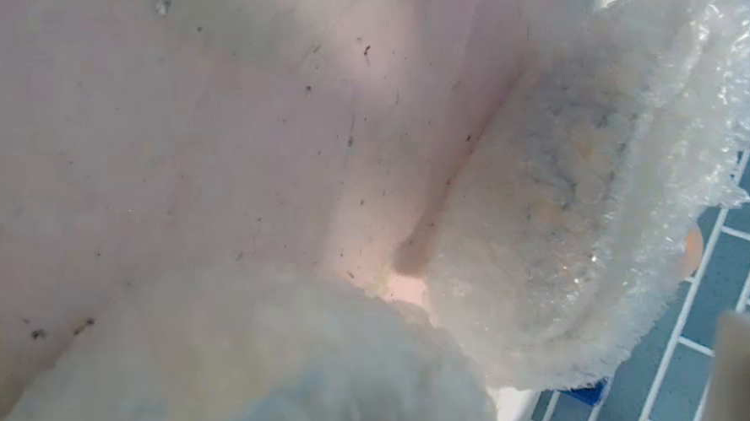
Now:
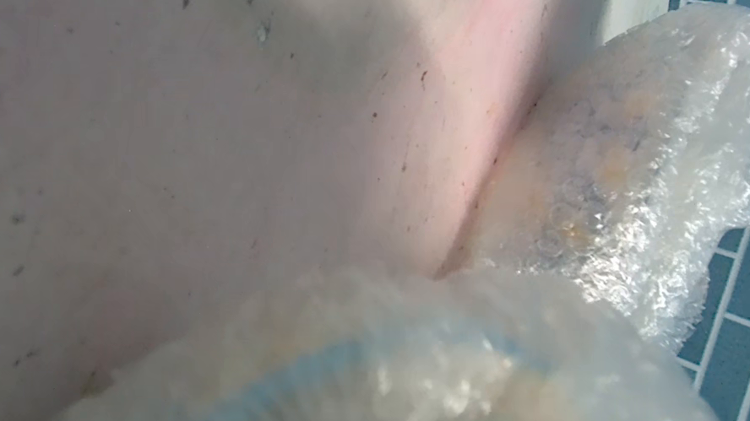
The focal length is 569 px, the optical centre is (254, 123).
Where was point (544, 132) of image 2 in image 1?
[519, 107]
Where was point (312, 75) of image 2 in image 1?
[226, 48]
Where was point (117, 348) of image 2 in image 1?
[20, 301]
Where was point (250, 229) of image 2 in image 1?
[165, 195]
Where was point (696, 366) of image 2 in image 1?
[708, 351]
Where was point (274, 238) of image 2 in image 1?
[195, 205]
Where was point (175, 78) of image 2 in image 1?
[62, 48]
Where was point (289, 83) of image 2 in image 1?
[199, 56]
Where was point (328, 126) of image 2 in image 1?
[251, 97]
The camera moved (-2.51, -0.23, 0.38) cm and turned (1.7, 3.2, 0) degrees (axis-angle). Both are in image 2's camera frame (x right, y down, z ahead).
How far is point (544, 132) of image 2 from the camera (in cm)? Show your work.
In image 1: (519, 107)
Lens distortion: small
With the camera's turn undone = (519, 107) rotated by (-1.7, -3.2, 0) degrees = (481, 124)
Parallax in x = 481 - 544 = -63 px
Pixels from centre = 481 - 254 = 227 px
Depth = (focal length × move right - pixels from centre × move ahead) / parallax = (569 × (-2.51) - 227 × 0.38) / (-63) = (-1428.19 - 86.26) / (-63) = -1514.45 / (-63) = 24.0 cm
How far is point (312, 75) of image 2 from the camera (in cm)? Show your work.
In image 1: (226, 48)
Lens distortion: small
With the camera's turn undone = (226, 48) rotated by (-1.7, -3.2, 0) degrees = (194, 65)
Parallax in x = 194 - 312 = -118 px
Pixels from centre = 194 - 254 = -60 px
Depth = (focal length × move right - pixels from centre × move ahead) / parallax = (569 × (-2.51) - (-60) × 0.38) / (-118) = (-1428.19 - (-22.8)) / (-118) = -1405.39 / (-118) = 11.9 cm
